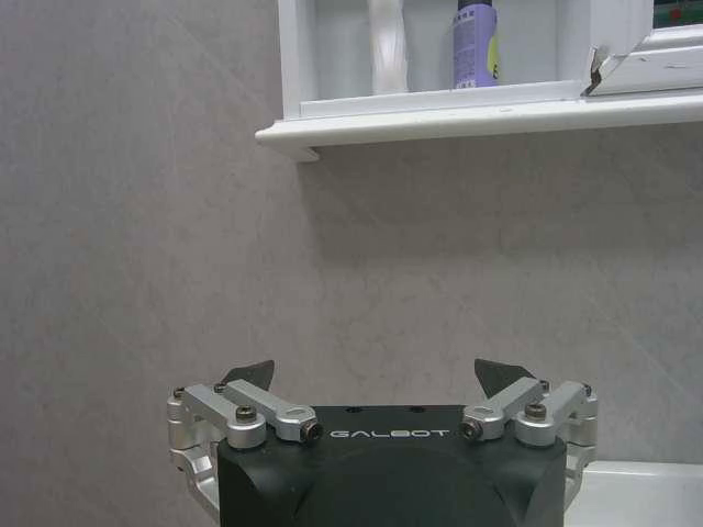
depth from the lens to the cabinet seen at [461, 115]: 0.373 meters
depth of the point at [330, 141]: 0.402 meters
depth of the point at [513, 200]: 0.489 meters
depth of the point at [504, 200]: 0.491 meters
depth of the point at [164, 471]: 0.605 meters
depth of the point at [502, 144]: 0.485 meters
